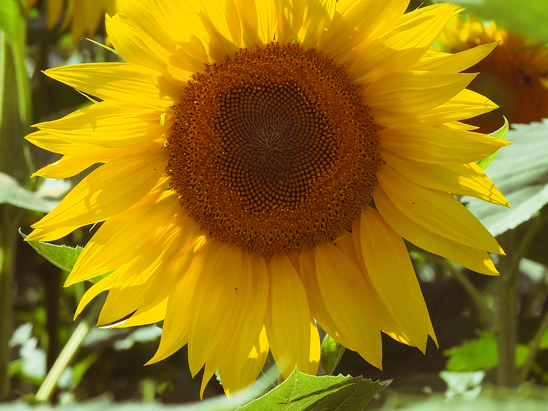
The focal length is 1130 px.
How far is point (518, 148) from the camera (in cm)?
70.7
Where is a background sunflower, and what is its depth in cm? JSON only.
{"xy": [525, 76], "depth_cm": 81.5}
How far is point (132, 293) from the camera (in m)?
0.663
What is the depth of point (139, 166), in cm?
69.6
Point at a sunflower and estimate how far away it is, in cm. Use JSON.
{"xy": [268, 160], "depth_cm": 71.8}
